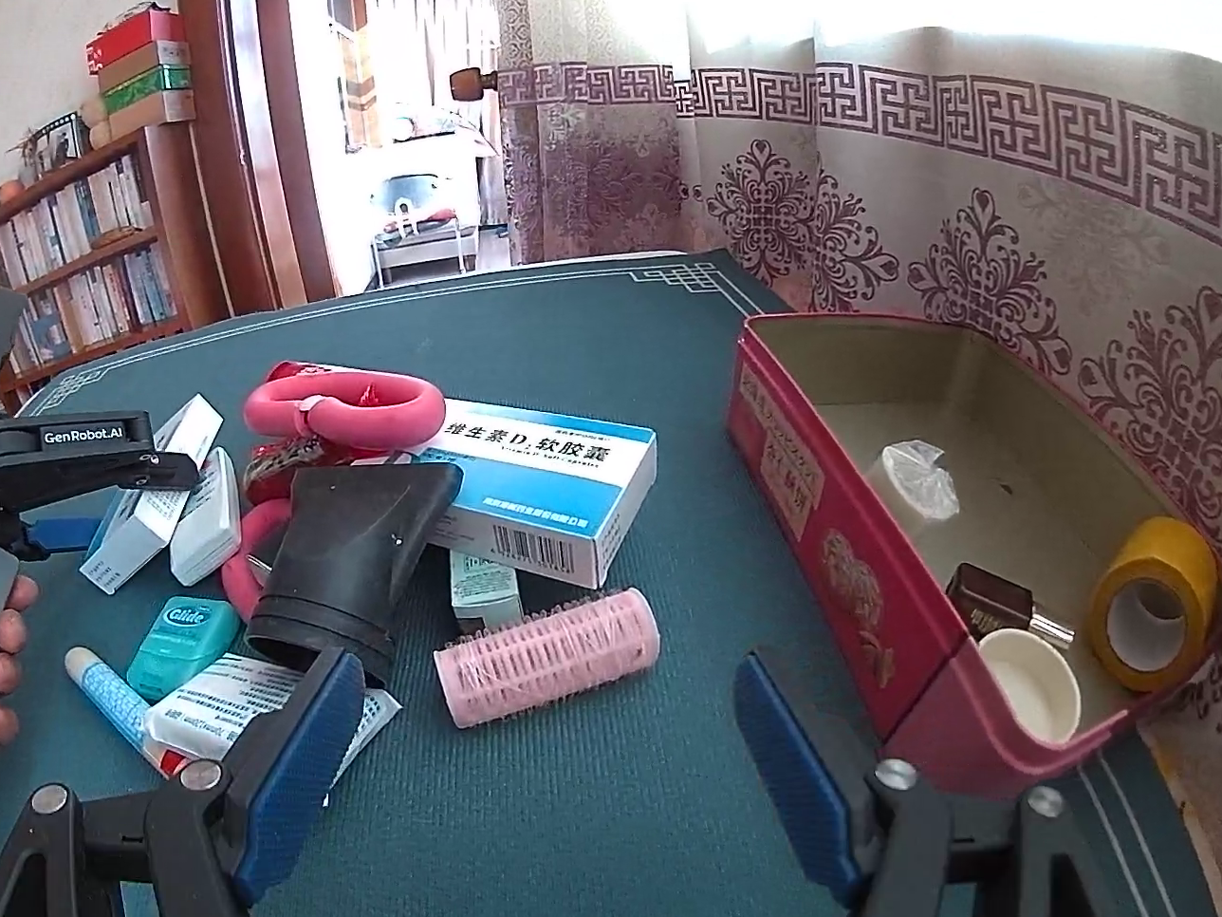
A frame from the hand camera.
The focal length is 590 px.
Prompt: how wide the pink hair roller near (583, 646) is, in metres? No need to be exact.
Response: About 0.03 metres.

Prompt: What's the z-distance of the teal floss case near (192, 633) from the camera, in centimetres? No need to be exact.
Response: About 20 centimetres.

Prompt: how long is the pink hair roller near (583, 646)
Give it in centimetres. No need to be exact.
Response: About 7 centimetres.

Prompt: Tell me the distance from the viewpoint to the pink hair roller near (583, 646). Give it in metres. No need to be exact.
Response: About 0.18 metres.

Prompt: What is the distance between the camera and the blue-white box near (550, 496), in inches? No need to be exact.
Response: About 8 inches.

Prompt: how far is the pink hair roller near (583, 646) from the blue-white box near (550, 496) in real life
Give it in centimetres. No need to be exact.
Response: About 5 centimetres.

